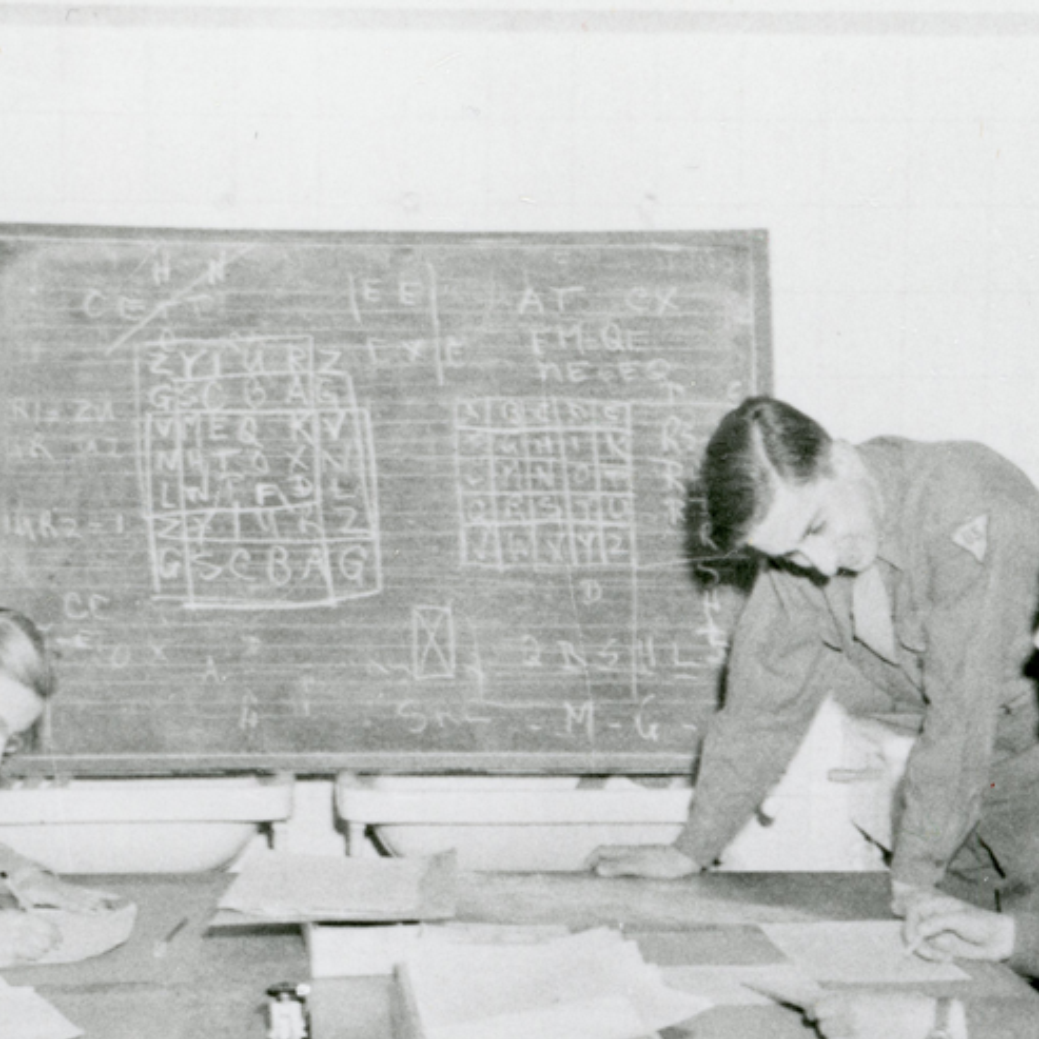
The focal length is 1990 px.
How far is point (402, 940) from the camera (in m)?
2.414
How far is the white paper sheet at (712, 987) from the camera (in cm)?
234.6
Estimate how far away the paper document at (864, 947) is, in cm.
246.5
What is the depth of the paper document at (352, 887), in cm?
259.2
